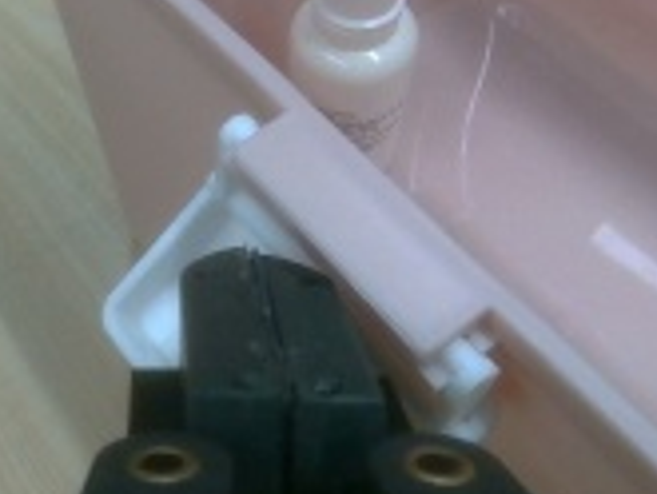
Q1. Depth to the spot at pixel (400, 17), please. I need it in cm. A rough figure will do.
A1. 20

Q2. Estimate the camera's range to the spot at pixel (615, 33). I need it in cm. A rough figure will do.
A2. 27

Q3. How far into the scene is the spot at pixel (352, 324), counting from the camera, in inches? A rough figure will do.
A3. 3

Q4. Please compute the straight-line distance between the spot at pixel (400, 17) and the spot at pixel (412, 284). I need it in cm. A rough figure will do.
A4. 13

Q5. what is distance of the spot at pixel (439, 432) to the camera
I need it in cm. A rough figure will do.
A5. 8

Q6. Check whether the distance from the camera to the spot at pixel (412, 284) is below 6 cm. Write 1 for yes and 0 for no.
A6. 0

